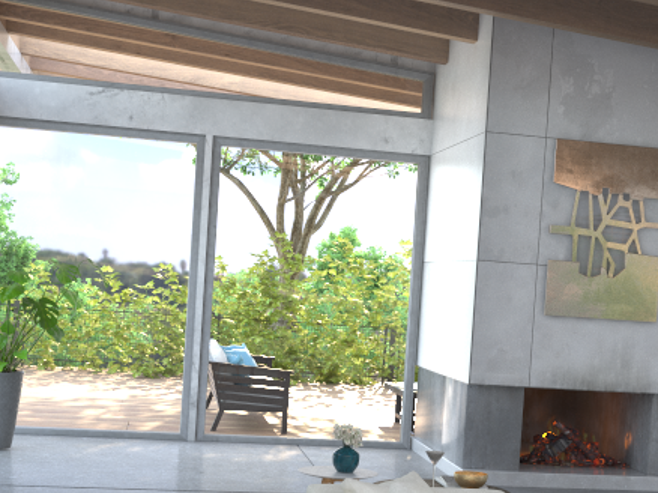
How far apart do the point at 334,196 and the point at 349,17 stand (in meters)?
2.07

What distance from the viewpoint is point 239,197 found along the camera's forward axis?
39.3 ft

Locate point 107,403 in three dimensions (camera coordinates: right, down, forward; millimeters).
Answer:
(-1914, 1373, 11806)

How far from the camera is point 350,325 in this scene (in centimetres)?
1208

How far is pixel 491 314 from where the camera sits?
10.0 meters

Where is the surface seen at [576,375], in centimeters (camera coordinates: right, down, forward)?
(190, 99, 1012)

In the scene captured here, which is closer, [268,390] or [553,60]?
[553,60]

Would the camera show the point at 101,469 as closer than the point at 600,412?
Yes

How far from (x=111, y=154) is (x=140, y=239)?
770 millimetres

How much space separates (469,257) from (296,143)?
2.41 m

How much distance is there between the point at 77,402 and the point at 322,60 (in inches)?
145

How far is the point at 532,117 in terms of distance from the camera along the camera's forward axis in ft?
33.2

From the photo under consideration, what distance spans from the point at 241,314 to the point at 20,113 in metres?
2.50

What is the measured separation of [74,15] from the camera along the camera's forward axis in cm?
1185

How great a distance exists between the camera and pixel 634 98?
10223 millimetres

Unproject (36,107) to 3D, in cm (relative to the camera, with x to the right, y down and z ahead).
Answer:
(-244, -116, 1173)

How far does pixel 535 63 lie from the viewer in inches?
399

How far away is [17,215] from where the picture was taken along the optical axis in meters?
11.8

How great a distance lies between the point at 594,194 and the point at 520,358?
54.3 inches

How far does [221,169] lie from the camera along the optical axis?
11968 millimetres

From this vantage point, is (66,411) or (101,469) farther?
(66,411)
